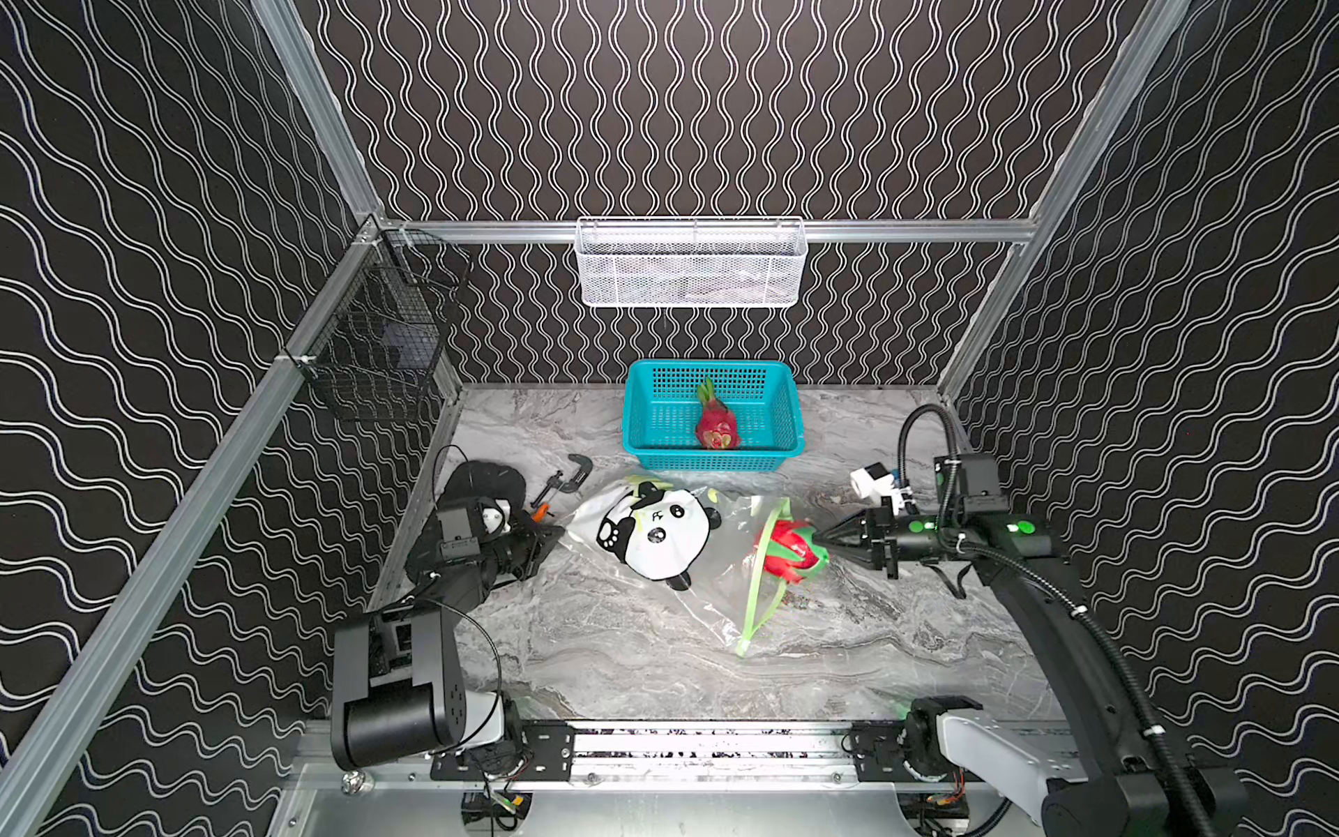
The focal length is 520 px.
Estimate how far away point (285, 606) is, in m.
0.74
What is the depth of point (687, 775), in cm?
75.1
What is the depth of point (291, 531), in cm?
75.1
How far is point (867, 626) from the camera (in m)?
0.89
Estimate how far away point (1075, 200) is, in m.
0.89
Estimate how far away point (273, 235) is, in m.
0.71
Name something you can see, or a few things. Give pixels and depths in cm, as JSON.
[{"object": "black wire mesh basket", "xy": [378, 337], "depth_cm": 96.7}, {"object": "white wire mesh basket", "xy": [726, 261], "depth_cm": 103.6}]
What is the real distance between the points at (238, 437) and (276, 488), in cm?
11.7
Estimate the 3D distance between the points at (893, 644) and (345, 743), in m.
0.78
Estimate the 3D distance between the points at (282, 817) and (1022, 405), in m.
1.37
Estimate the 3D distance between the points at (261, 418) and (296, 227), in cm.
31.1
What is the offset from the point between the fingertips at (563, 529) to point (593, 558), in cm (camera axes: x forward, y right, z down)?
-1.0, 5.4, 4.8
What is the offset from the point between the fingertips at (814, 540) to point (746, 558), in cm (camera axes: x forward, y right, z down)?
5.7, -8.2, 3.7
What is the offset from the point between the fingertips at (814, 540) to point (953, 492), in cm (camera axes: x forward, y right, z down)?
-8.0, 14.2, -7.1
